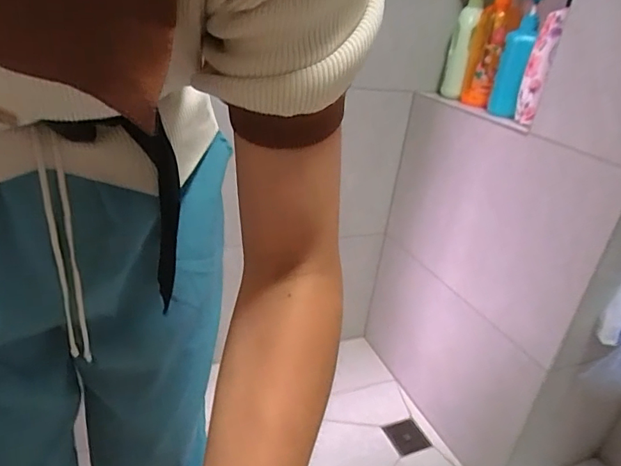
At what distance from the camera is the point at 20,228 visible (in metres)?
0.388

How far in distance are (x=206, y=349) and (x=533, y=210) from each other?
0.650 metres

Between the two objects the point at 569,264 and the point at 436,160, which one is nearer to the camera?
the point at 569,264

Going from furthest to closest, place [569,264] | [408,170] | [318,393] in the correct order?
[408,170] → [569,264] → [318,393]

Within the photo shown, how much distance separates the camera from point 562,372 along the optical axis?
0.922 metres

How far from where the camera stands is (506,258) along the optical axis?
94.2cm

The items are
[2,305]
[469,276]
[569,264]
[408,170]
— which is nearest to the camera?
[2,305]

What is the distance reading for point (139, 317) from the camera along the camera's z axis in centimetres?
50.3

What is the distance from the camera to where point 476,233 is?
1.021 metres

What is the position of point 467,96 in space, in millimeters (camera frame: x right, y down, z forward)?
(362, -310, 1086)

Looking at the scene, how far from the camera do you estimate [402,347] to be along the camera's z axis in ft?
4.273

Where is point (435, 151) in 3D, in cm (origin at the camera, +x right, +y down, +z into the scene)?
(30.8, -19.9, 115.7)

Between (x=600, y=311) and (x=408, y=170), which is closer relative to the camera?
(x=600, y=311)

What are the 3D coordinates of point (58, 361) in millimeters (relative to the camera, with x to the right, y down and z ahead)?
(-266, 136, 498)

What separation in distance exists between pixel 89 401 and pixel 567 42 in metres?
0.909

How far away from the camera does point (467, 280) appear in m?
1.064

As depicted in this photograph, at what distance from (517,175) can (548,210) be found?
106mm

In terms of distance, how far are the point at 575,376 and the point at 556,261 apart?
253 mm

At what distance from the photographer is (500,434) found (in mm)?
1031

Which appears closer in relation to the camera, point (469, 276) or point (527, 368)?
point (527, 368)

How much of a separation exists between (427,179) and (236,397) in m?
0.990

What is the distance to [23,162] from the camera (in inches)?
14.66

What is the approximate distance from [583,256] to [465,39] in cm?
57.0
